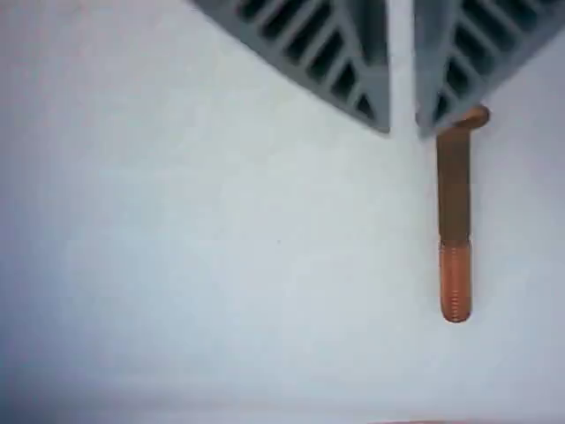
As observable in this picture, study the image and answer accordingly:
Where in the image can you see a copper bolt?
(455, 221)

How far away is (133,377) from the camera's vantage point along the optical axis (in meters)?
0.228

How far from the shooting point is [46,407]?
0.748 ft

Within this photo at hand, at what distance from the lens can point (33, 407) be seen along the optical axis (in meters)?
0.229

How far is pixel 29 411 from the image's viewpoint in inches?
9.00
